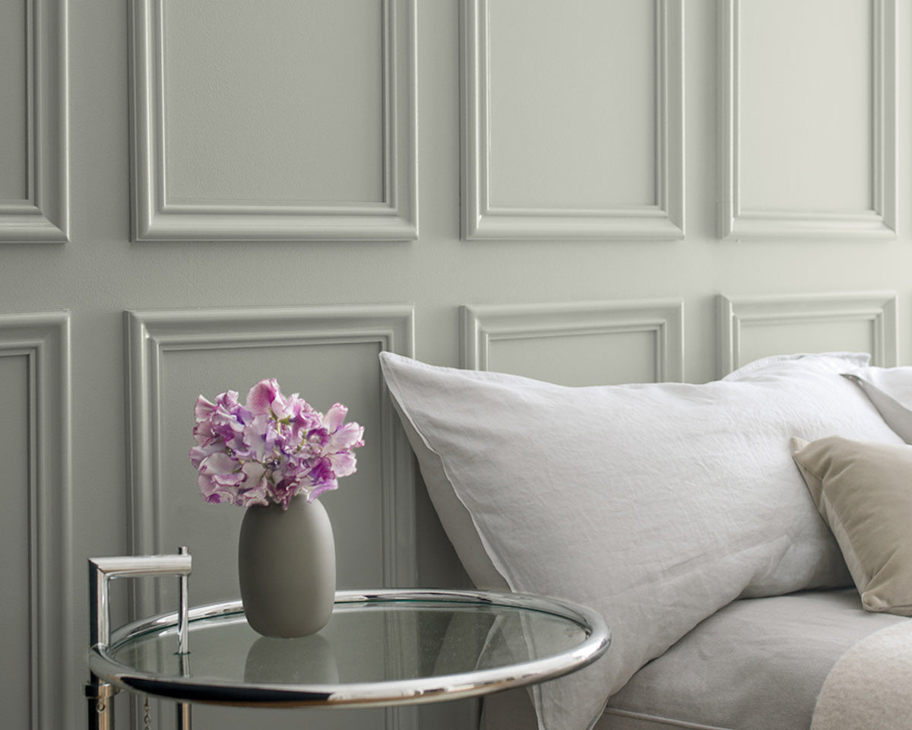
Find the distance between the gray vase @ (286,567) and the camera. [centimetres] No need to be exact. 163 cm
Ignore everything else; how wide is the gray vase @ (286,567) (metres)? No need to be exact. 0.10 m
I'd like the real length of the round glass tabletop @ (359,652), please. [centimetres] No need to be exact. 52 cm
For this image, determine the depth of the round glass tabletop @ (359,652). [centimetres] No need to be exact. 165 cm
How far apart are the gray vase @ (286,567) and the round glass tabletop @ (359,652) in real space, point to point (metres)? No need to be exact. 0.11 m
